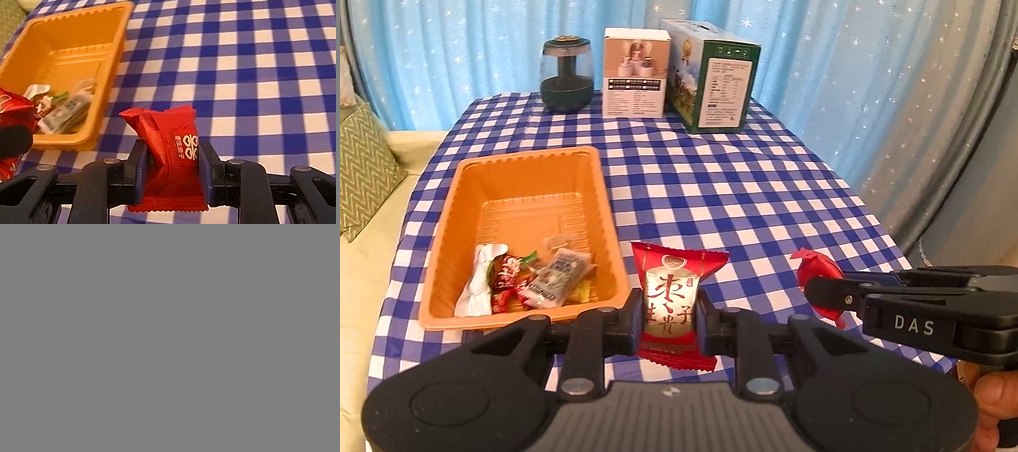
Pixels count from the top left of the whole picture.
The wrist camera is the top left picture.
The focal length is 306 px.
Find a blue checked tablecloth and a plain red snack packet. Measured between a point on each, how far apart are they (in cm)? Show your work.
Blue checked tablecloth: pixel (275, 58), depth ≈ 41.6 cm
Plain red snack packet: pixel (173, 144), depth ≈ 13.8 cm
Difference in the image plane ≈ 15.6 cm
Depth difference = 41.6 − 13.8 = 27.8 cm
Straight-line distance = √(difference in the image plane² + depth difference²) = √(15.6² + 27.8²) = 31.9 cm
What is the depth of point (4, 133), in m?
0.163
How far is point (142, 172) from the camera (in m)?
0.109
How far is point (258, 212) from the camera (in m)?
0.067
